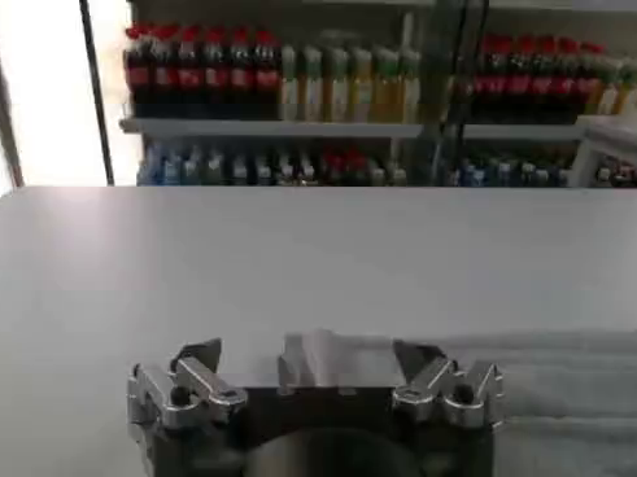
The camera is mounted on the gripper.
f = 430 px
<question>please estimate depth for the surface at (507, 154)
[A] 61.5 centimetres [B] 97.8 centimetres [C] 155.4 centimetres [D] 247.1 centimetres</question>
<answer>[C] 155.4 centimetres</answer>
<question>Could you check if the surface at (82, 310) is closer to the camera than 20 centimetres?
[A] No [B] Yes</question>
<answer>[A] No</answer>
<question>Quick one: depth of the surface at (286, 56)?
[A] 206.8 centimetres [B] 121.1 centimetres</question>
<answer>[B] 121.1 centimetres</answer>
<question>Depth of the surface at (304, 136) from the viewer?
[A] 150.4 centimetres [B] 458.6 centimetres [C] 262.6 centimetres</question>
<answer>[A] 150.4 centimetres</answer>
<question>Looking at this photo, is the surface at (581, 424) or the surface at (254, 336) farther from where the picture was taken?
[A] the surface at (581, 424) [B] the surface at (254, 336)</question>
<answer>[B] the surface at (254, 336)</answer>
